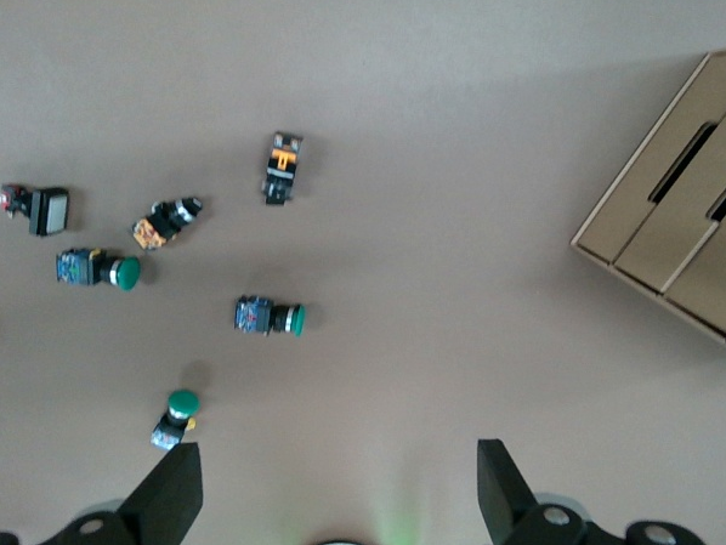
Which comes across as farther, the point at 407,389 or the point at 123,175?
the point at 407,389

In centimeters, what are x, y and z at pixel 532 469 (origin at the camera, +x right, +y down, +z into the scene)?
(24.6, 28.6, 67.2)

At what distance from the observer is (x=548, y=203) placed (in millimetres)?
543

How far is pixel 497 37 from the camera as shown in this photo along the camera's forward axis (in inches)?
18.99

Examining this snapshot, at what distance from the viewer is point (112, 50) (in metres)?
0.475

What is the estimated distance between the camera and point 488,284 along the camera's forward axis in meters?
0.574

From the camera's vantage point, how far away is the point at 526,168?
0.528 metres

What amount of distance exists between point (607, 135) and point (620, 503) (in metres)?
0.551

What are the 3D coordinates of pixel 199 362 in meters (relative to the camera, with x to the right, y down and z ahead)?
(-0.207, 0.114, 0.596)

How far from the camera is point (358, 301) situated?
0.576 meters

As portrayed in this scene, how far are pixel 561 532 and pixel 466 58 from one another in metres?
0.485

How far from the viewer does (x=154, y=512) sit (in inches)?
4.63

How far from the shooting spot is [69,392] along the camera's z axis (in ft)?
1.983

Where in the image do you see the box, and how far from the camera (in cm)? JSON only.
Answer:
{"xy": [696, 215], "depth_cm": 40.2}

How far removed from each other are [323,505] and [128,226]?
0.470 meters

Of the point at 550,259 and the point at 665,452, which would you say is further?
the point at 665,452

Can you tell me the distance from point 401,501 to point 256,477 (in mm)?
213

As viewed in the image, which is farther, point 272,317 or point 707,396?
point 707,396
